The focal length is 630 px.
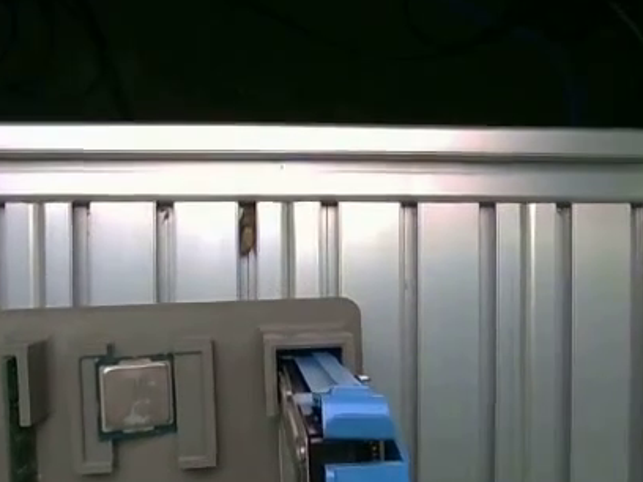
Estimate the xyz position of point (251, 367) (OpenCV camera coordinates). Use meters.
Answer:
(-0.033, 0.060, 0.292)

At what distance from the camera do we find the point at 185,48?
1.049 meters

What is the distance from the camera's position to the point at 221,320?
0.293m

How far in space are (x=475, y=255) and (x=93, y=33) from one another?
0.921 m

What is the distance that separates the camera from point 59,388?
0.927 feet

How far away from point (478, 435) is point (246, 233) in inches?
6.05

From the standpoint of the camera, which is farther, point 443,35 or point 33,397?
point 443,35

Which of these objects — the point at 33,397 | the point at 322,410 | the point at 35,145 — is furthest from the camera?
the point at 35,145

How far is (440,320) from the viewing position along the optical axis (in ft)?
1.017

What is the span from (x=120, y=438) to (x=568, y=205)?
248 millimetres

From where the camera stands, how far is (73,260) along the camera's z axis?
0.297 m

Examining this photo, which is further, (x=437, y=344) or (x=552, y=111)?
(x=552, y=111)

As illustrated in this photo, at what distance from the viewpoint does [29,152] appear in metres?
0.295

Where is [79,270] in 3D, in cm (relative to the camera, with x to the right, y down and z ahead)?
(-11.6, 1.4, 29.7)

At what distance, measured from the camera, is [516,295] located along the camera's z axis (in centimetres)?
31.4

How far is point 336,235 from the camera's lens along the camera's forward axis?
30.9 cm

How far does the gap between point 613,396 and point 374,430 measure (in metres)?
0.226
